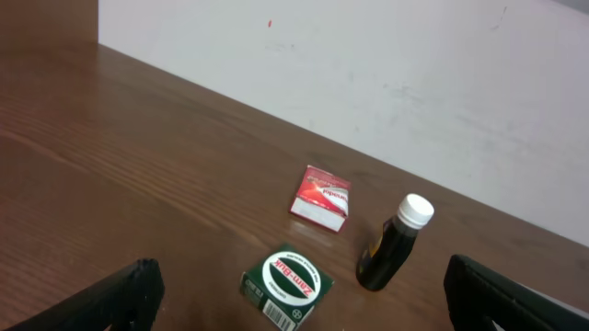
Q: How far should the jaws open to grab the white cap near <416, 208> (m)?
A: 0.029 m wide.
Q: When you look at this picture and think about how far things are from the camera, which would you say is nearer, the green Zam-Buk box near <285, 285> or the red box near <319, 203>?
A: It looks like the green Zam-Buk box is nearer.
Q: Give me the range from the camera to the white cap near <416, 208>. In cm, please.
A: Roughly 27.7 cm from the viewpoint.
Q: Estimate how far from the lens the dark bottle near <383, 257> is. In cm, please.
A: Looks like 30.1 cm.
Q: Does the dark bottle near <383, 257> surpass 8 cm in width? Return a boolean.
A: false
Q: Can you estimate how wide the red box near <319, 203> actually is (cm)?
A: Somewhere near 6.4 cm.
